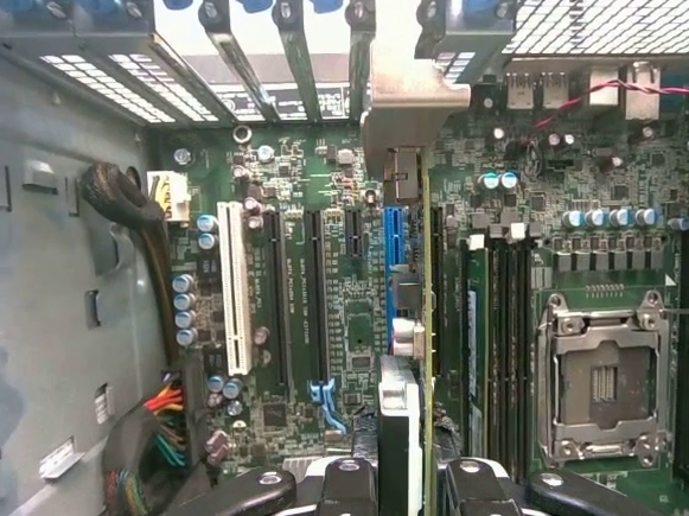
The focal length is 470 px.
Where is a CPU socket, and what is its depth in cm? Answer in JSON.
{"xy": [601, 364], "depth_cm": 25.7}
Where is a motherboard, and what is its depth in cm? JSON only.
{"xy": [591, 236], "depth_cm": 25.1}
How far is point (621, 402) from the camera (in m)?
0.26
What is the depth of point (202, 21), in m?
0.13
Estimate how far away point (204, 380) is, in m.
0.24
